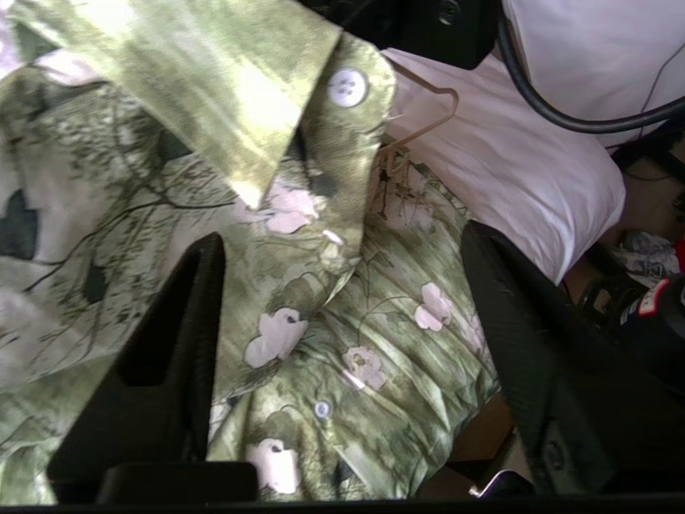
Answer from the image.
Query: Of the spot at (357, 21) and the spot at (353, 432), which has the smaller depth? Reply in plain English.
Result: The spot at (357, 21) is closer.
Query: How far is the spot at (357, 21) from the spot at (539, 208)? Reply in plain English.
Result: I get 42.1 centimeters.
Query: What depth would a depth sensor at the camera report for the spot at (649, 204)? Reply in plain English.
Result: About 149.1 centimeters.
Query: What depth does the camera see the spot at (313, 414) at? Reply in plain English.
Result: About 36.4 centimeters from the camera.
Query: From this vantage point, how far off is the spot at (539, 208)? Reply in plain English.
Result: It's 54.8 centimeters away.
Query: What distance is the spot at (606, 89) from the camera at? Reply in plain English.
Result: Maybe 104.9 centimeters.
